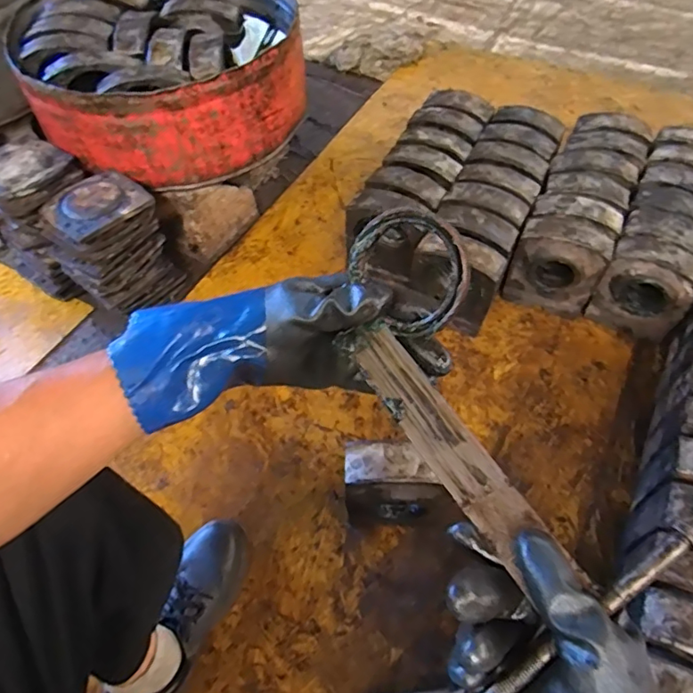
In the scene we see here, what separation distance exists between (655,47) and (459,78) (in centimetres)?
69.6

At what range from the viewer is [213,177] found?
3.474 ft

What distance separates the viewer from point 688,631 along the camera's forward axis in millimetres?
613

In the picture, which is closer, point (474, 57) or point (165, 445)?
point (165, 445)

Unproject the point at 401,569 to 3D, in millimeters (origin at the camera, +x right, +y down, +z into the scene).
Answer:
(86, 349, 835)

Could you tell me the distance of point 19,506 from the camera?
0.345 m

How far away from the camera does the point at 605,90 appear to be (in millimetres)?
1610

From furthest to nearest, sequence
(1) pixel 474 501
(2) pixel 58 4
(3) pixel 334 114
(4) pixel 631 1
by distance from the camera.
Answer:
(4) pixel 631 1, (3) pixel 334 114, (2) pixel 58 4, (1) pixel 474 501

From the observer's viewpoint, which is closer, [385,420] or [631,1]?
[385,420]

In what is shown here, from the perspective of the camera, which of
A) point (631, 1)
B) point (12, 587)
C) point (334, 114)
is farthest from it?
point (631, 1)

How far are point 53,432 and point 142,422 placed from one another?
0.057m

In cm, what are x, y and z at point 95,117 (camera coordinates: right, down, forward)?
(-43.1, -39.5, 91.9)

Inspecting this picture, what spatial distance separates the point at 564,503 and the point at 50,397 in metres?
0.804

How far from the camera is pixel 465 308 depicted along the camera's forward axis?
1.024 metres

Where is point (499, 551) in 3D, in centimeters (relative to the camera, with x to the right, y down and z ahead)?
(9.2, 12.4, 32.3)

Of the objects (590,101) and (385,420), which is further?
(590,101)

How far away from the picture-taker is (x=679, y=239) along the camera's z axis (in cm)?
97.9

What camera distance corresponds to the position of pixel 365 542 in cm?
85.6

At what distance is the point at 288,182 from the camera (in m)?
1.397

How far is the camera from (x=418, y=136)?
3.833 ft

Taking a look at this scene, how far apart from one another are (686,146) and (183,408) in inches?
47.19

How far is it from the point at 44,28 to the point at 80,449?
1.025m

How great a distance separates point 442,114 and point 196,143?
558 mm
